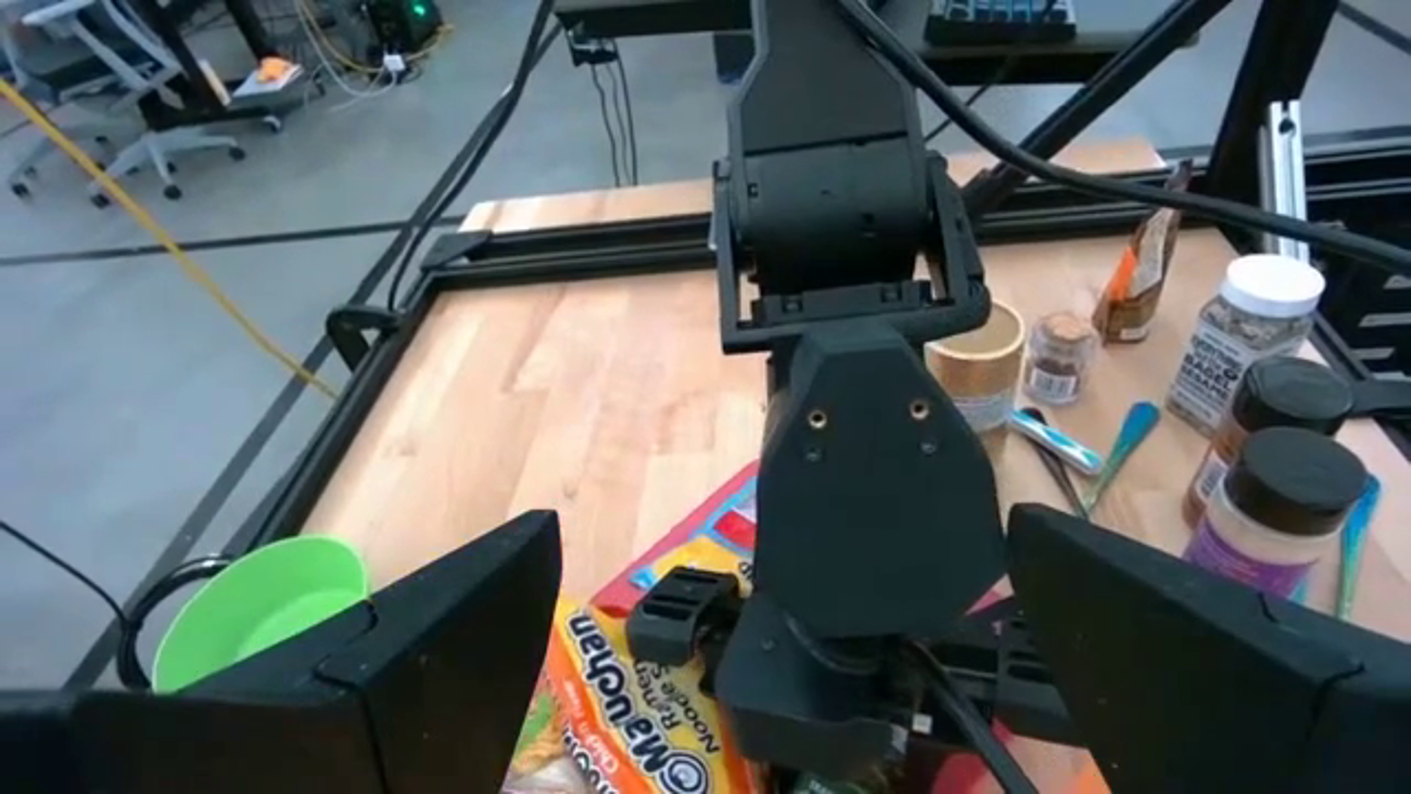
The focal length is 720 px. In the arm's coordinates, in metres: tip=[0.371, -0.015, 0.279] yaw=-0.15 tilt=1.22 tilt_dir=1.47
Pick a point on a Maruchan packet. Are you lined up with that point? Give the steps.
Maruchan packet: at (642, 684)
Spot straight below the gripper: below the picture
Error right in the picture ~ -0.066 m
Error up in the picture ~ 0.082 m
Picture right, in the arm's axes = (cos(yaw), sin(yaw)) = (cos(-0.15), sin(-0.15)) = (0.989, -0.149)
Picture up, in the arm's axes = (-sin(yaw), cos(yaw)) = (0.149, 0.989)
Move = error right * picture right + error up * picture up = -0.066 * (0.989, -0.149) + 0.082 * (0.149, 0.989) = (-0.053, 0.091) m
New position = tip + move = (0.371, -0.015) + (-0.053, 0.091) = (0.318, 0.076) m
Distance to move = sqrt((-0.053)**2 + 0.091**2) = 0.105 m
Lined up (within 0.02 m)? 0.105 >= 0.02, so no
